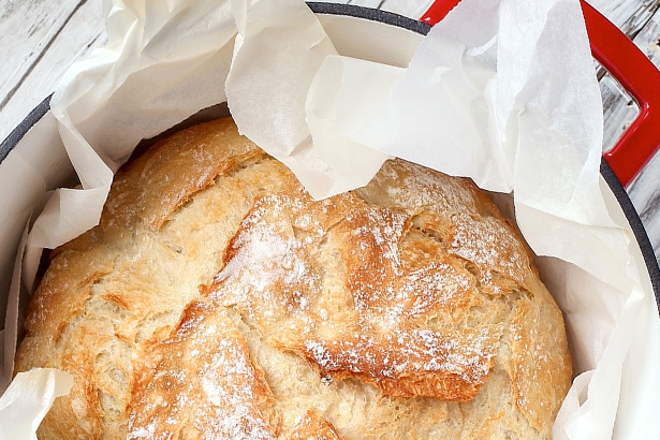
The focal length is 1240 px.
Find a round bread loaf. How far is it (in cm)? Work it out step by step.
Pixel: (295, 390)
Edge pixels: (25, 342), (548, 437)
Apparent size = sqrt((548 - 25)**2 + (437 - 342)**2) = 532 px
True size ~ 20.5 cm
Distance = focal length * true size / apparent size = 1240 * 20.5 / 532 = 47.8 cm
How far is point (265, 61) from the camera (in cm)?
46.1
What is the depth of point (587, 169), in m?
0.44
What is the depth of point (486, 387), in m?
0.48
